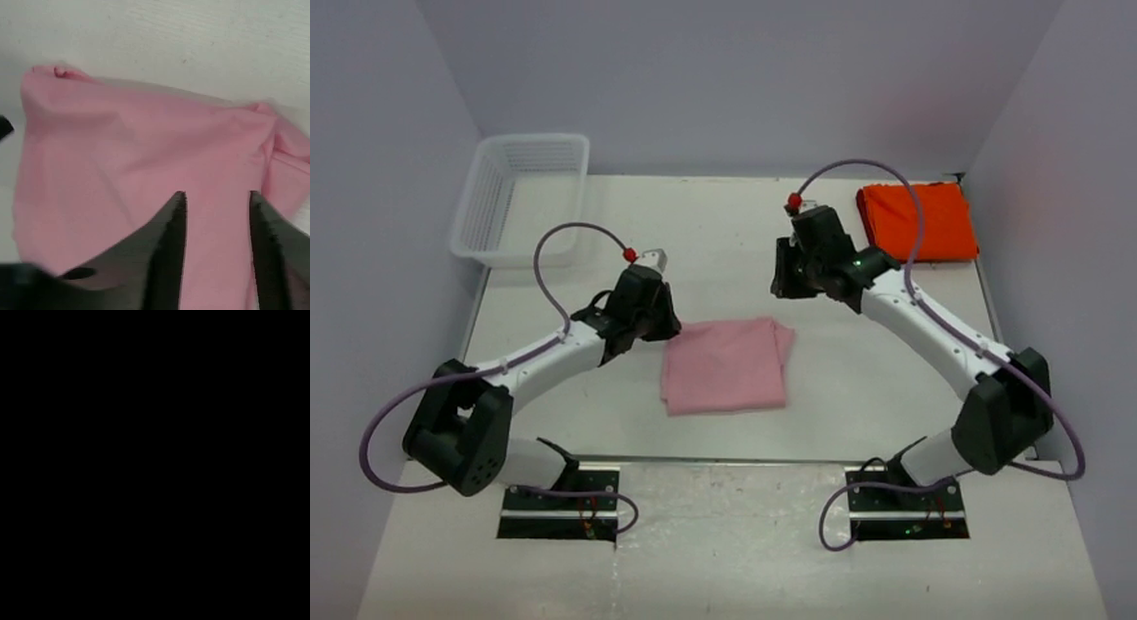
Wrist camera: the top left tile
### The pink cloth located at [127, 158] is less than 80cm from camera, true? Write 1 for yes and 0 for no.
1

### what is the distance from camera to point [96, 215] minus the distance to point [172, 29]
5.8cm

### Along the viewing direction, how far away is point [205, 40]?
29.9cm

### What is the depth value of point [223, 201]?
29.9cm

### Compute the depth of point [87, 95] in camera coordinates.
33.0cm

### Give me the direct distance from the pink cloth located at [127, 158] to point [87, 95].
6.1cm

